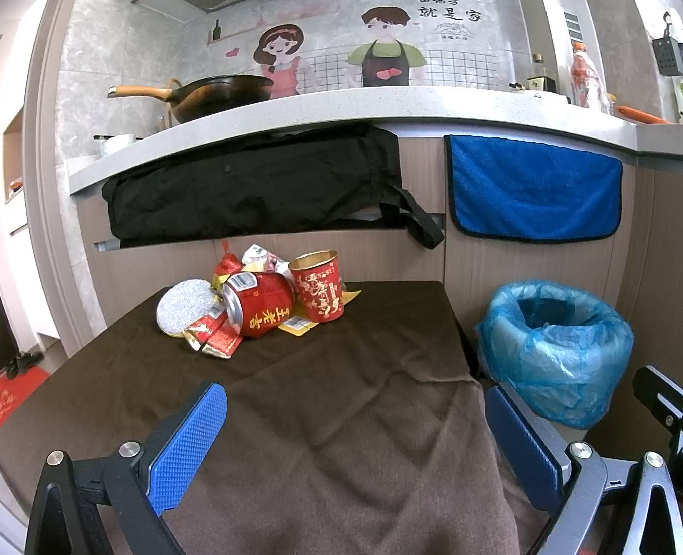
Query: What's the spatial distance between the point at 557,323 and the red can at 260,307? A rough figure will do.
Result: 19 inches
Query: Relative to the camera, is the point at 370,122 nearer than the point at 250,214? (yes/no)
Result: yes
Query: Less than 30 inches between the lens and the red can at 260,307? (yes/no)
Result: yes
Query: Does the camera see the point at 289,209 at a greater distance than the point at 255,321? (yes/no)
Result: yes
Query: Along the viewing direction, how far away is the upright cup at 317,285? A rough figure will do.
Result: 16 inches
